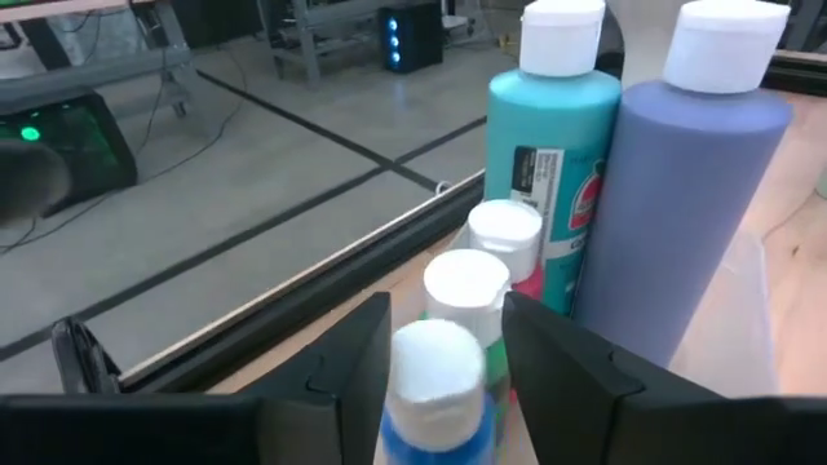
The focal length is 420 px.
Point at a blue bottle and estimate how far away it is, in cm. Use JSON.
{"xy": [552, 98], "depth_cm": 14.6}
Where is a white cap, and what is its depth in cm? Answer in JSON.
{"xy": [728, 31], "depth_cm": 11.9}
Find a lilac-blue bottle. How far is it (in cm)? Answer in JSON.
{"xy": [702, 124], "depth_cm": 12.7}
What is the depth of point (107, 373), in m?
0.214
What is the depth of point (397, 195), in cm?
197.4
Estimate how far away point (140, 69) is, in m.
2.353
